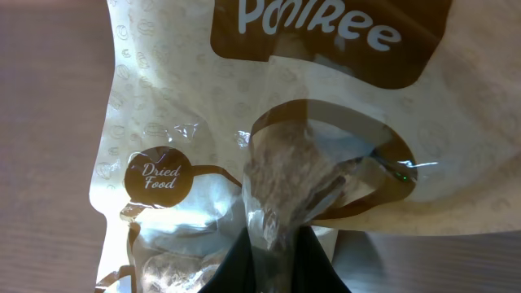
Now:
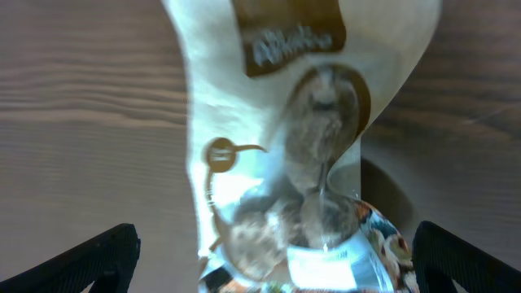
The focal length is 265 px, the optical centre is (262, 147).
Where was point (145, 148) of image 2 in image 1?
[27, 49]
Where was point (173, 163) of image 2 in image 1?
[85, 78]
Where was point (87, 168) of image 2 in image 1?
out of view
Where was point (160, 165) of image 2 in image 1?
[63, 82]
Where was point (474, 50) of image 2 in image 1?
out of view
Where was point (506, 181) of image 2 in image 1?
out of view
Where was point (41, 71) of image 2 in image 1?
out of view
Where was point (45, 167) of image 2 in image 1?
out of view
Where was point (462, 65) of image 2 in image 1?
out of view
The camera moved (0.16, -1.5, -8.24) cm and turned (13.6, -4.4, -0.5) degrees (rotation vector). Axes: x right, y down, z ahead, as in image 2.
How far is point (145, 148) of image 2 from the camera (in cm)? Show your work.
In image 1: (27, 49)
Lens distortion: small
With the camera's turn undone = (27, 49) rotated by (-13.6, 4.4, 0.5) degrees = (73, 118)
Disparity in x = 73 - 145 = -72 px
Pixels from centre = 73 - 262 = -189 px
Depth = (focal length × move right - pixels from centre × move ahead) / disparity = (265 × 0.16 - (-189) × (-8.24)) / (-72) = (42.4 - 1557.36) / (-72) = -1514.96 / (-72) = 21.0 cm
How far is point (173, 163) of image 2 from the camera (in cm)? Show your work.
In image 1: (85, 78)
Lens distortion: small
With the camera's turn undone = (85, 78) rotated by (-13.6, 4.4, 0.5) degrees = (118, 143)
Disparity in x = 118 - 173 = -55 px
Pixels from centre = 118 - 262 = -144 px
Depth = (focal length × move right - pixels from centre × move ahead) / disparity = (265 × 0.16 - (-144) × (-8.24)) / (-55) = (42.4 - 1186.56) / (-55) = -1144.16 / (-55) = 20.8 cm
